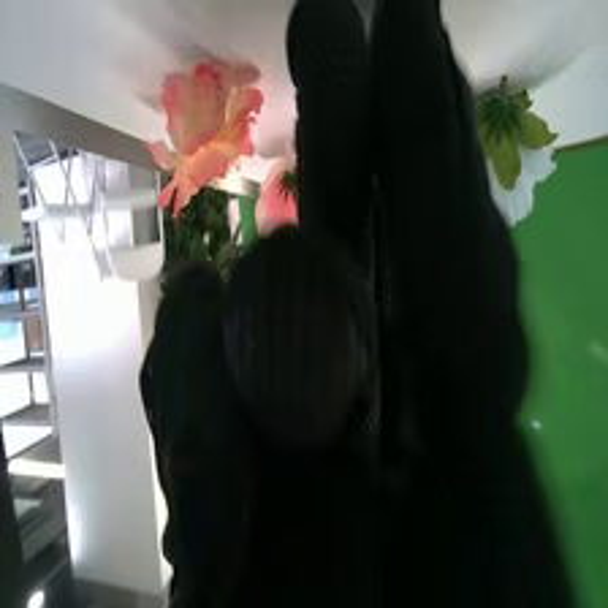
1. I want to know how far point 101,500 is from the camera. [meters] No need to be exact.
2.77 m
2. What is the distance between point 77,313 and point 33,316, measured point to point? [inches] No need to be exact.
47 in
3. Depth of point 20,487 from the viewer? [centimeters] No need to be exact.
346 cm
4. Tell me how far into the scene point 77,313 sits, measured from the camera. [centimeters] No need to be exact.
270 cm
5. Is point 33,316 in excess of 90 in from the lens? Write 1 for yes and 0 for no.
1
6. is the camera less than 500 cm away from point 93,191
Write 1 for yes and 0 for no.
1
